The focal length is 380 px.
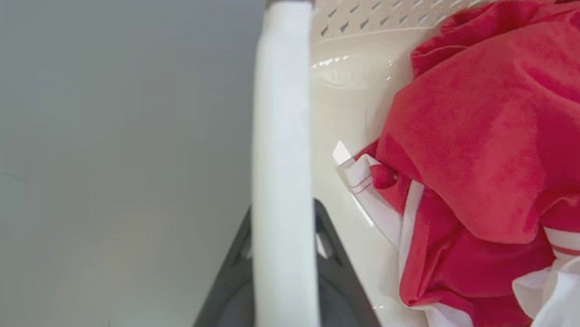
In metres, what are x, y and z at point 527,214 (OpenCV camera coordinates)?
(0.113, 0.024, 0.184)

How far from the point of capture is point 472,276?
0.645 ft

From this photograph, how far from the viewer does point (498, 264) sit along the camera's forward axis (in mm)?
193

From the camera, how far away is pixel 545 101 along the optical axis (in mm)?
176

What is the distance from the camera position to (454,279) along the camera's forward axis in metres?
0.20

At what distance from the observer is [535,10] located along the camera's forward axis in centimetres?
20.1

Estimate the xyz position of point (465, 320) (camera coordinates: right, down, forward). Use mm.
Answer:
(92, 82, 198)

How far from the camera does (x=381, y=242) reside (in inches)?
8.55

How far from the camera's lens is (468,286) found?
0.648 feet

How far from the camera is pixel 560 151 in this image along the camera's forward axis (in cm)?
17.9

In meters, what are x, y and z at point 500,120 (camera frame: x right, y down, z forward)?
(0.094, -0.019, 0.176)

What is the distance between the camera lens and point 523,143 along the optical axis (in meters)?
0.18
